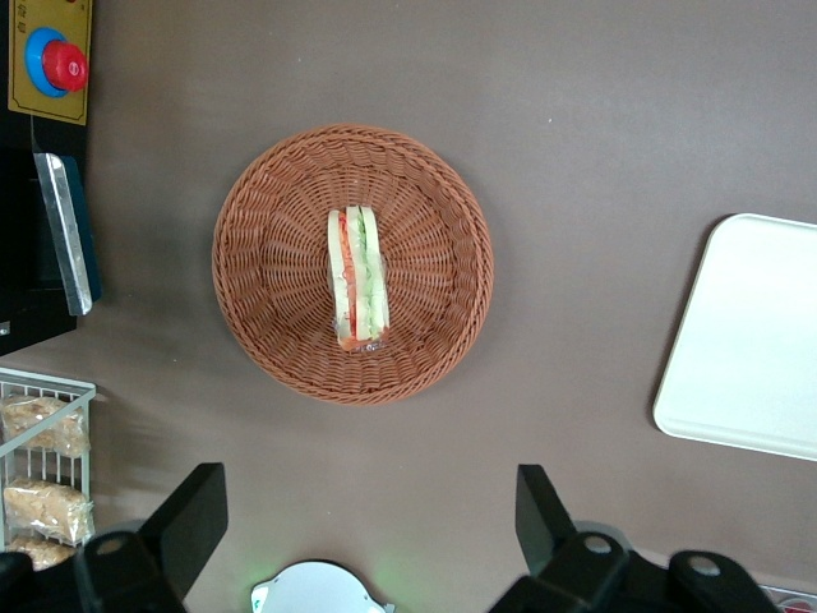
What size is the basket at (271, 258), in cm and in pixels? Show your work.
Real size ≈ 28.8 cm
Edges: (353, 125), (353, 404)
Size in the image = 404 - 125 = 279 px
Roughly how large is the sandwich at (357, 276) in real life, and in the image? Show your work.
Real size ≈ 14.0 cm
Edges: (350, 207), (365, 348)
Size in the image = sqrt((365 - 350)^2 + (348 - 207)^2) = 142 px
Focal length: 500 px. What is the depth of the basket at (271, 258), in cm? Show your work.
Depth = focal length * real size / size in the image = 500 * 28.8 / 279 = 51.6 cm
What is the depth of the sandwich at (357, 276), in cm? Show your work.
Depth = focal length * real size / size in the image = 500 * 14.0 / 142 = 49.3 cm
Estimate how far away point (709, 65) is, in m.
0.488
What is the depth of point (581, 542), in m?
0.105
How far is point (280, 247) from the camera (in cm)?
54.9
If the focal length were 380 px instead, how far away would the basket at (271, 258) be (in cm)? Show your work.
Depth = focal length * real size / size in the image = 380 * 28.8 / 279 = 39.2 cm
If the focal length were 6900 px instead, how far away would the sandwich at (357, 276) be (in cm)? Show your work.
Depth = focal length * real size / size in the image = 6900 * 14.0 / 142 = 680.3 cm
